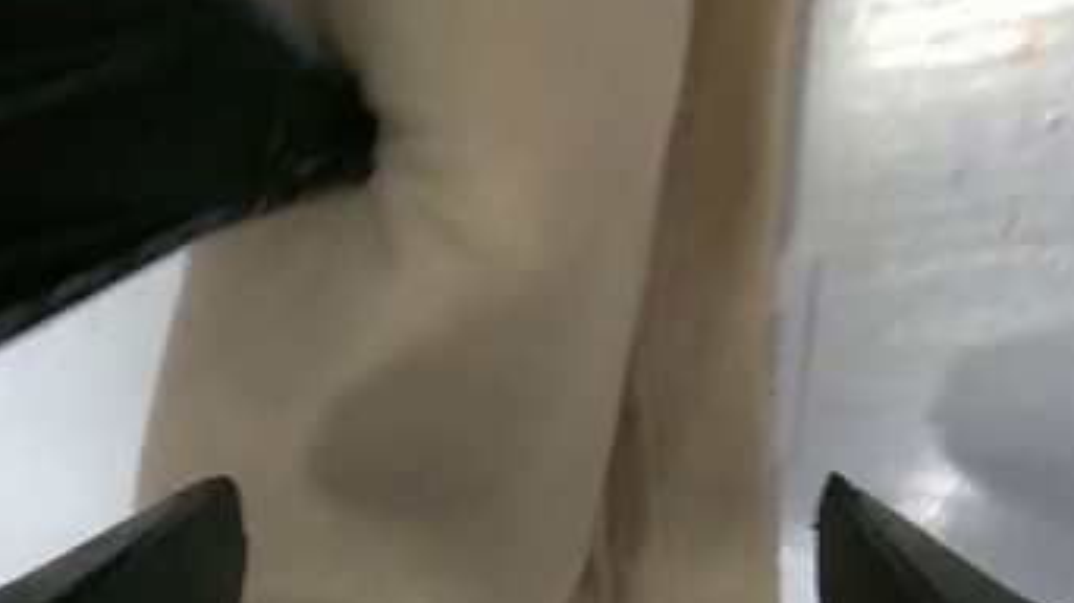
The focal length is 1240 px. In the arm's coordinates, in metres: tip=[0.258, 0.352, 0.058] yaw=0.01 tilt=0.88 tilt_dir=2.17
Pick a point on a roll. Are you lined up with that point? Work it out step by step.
Roll: at (453, 375)
Spot straight below the gripper: (695, 445)
Error right in the picture ≈ -0.015 m
Error up in the picture ≈ 0.015 m
Picture right, in the arm's axes = (cos(yaw), sin(yaw)) = (cos(0.01), sin(0.01)) = (1.000, 0.010)
Picture up, in the arm's axes = (-sin(yaw), cos(yaw)) = (-0.010, 1.000)
Move = error right × picture right + error up × picture up = -0.015 × (1.000, 0.010) + 0.015 × (-0.010, 1.000) = (-0.015, 0.015) m
Target = tip + move = (0.258, 0.352) + (-0.015, 0.015) = (0.243, 0.367) m
Length of the move = √((-0.015)² + 0.015²) = 0.021 m
Lined up (within 0.02 m)? 0.021 ≥ 0.02, so no
